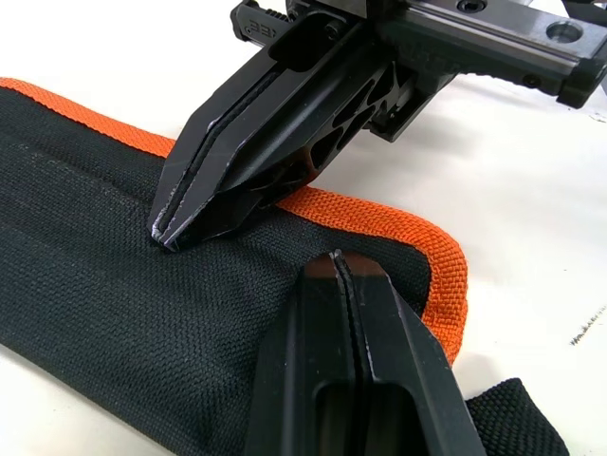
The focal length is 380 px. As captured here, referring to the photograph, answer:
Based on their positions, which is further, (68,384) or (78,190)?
(78,190)

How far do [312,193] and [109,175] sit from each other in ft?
0.202

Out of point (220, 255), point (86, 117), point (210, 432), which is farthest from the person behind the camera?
point (86, 117)

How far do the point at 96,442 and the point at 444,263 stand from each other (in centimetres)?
9.2

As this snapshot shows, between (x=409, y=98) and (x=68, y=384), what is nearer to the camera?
(x=68, y=384)

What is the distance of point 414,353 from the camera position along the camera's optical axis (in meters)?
0.061

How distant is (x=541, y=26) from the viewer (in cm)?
8.2

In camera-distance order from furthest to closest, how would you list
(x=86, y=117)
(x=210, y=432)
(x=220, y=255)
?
(x=86, y=117)
(x=220, y=255)
(x=210, y=432)

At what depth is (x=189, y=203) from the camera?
91mm

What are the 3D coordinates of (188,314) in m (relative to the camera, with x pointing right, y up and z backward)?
(-0.026, -0.020, -0.086)

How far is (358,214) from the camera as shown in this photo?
11.0 centimetres

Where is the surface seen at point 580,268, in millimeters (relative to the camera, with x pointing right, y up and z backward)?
(93, -14, -122)

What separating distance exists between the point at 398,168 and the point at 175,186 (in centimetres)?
8.7

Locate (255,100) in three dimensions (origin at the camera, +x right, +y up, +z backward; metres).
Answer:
(-0.012, 0.031, -0.091)

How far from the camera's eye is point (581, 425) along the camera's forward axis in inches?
3.55

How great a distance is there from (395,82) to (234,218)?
5.9cm

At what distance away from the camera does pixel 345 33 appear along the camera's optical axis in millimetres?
97

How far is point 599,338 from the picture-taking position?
0.348 feet

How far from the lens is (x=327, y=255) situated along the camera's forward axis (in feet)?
0.295

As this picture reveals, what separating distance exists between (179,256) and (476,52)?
88 mm

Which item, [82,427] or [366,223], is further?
[366,223]

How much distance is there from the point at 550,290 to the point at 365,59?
3.56 inches

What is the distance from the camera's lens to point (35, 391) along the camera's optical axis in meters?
0.086
